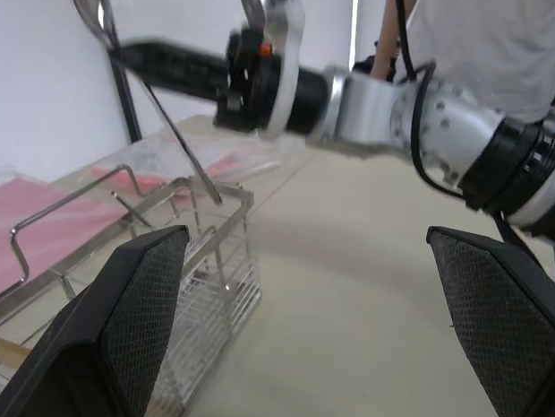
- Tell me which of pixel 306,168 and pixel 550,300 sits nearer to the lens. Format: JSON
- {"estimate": "pixel 550,300"}
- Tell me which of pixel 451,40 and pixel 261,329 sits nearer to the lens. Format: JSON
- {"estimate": "pixel 261,329"}
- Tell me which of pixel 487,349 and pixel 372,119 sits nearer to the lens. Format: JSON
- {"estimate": "pixel 487,349"}
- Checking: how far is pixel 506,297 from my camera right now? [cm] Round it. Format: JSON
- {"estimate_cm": 7}
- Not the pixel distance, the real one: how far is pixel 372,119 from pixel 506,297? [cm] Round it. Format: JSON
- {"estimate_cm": 19}
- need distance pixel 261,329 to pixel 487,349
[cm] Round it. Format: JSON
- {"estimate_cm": 29}
